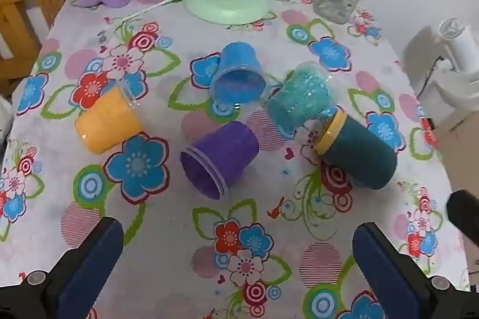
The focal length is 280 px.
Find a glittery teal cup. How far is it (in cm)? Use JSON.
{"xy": [301, 101], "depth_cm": 34.0}
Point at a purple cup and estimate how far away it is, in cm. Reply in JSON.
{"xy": [218, 158], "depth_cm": 27.5}
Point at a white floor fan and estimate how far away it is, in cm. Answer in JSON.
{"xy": [468, 70], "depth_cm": 57.9}
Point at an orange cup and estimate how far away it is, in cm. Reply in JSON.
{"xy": [108, 122], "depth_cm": 29.2}
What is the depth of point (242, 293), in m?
0.28
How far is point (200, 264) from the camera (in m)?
0.28
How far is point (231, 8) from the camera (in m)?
0.47
